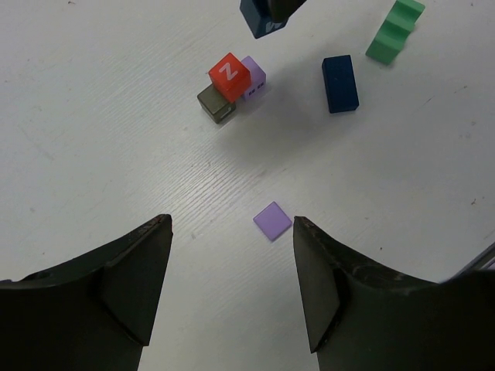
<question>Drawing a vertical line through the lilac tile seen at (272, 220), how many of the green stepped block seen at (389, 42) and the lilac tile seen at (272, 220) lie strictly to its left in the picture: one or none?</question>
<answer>none</answer>
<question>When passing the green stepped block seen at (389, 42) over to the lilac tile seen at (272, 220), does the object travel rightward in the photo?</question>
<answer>no</answer>
